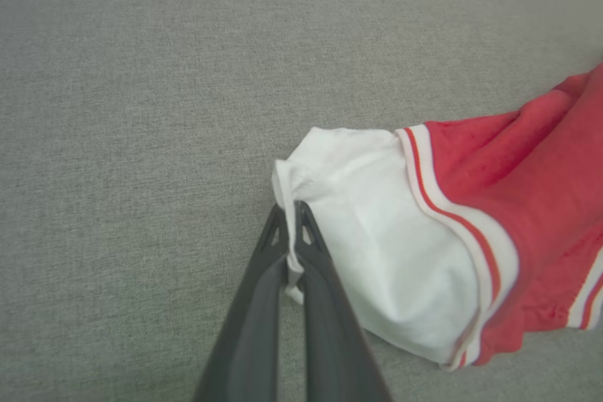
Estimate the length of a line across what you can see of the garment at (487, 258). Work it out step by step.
True size ≈ 13.1 cm
Endpoints: (455, 122), (509, 351)
Size in the image = √((509 - 455)² + (351 - 122)²) = 235 px
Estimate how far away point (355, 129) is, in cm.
16.9
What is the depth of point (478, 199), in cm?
13.5
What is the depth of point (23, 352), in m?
0.111
